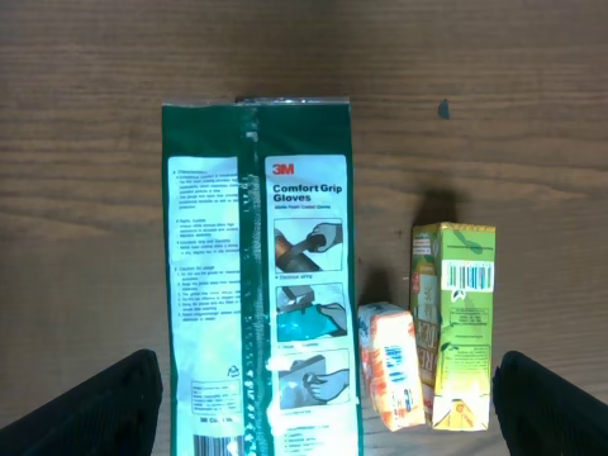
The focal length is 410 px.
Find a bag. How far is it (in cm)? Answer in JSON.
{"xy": [259, 153], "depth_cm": 30.2}
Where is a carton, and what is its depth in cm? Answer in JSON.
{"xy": [452, 246], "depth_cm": 26.5}
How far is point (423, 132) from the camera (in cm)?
32.6
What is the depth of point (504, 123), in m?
0.34
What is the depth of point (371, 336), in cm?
26.7
